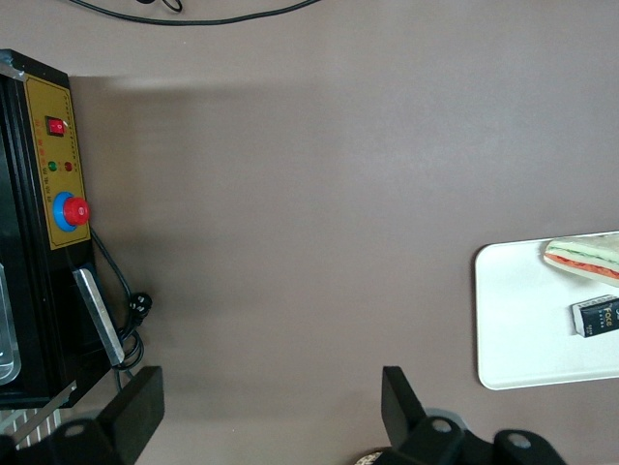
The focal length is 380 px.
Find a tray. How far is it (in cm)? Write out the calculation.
Location: (529, 344)
Edges: (545, 239), (550, 384)
Size in pixels = √((550 - 545)² + (384 - 239)²) = 145 px
Real size ≈ 25.7 cm
Distance = focal length × real size / size in pixels = 380 × 25.7 / 145 = 67.4 cm
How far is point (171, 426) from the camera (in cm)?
64.0
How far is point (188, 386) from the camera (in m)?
0.630
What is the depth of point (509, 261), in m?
0.612
